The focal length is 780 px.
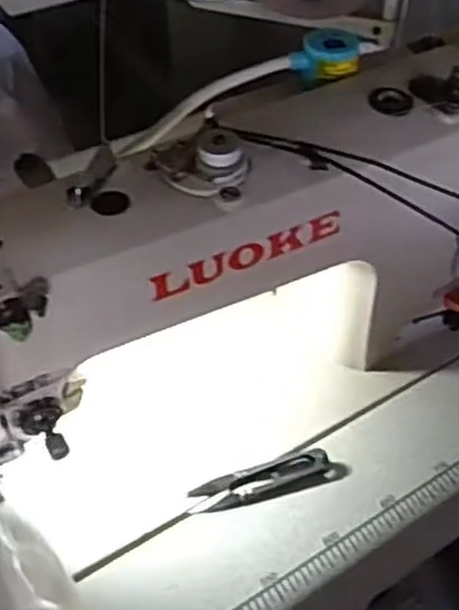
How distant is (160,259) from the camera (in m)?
0.43

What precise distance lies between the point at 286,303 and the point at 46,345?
0.28m

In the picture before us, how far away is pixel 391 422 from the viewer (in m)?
0.60

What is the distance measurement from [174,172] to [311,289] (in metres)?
0.24

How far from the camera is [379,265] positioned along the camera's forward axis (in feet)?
1.88

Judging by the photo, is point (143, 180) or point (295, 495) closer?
point (143, 180)

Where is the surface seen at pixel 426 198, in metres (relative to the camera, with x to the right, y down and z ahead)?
(0.135, -0.073, 0.521)

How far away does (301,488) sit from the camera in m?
0.57

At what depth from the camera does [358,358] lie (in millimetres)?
622

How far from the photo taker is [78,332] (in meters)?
0.44

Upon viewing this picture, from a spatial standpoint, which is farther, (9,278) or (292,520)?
(292,520)

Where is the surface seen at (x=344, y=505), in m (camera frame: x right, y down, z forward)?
(0.084, 0.145, 0.561)

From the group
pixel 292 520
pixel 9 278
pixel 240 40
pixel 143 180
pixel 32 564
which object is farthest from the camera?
pixel 240 40

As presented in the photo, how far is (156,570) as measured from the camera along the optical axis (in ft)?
1.72

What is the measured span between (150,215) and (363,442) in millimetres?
262

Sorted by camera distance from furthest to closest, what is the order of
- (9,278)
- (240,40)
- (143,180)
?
(240,40), (143,180), (9,278)

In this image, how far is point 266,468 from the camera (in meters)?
0.57

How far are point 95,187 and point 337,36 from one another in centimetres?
22.3

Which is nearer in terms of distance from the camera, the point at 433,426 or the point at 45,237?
the point at 45,237

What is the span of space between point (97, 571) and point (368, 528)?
7.33 inches

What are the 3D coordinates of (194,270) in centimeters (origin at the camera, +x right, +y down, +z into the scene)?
(-1.9, -2.0, 44.8)

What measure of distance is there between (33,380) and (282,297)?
280 mm

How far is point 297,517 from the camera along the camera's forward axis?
21.94 inches
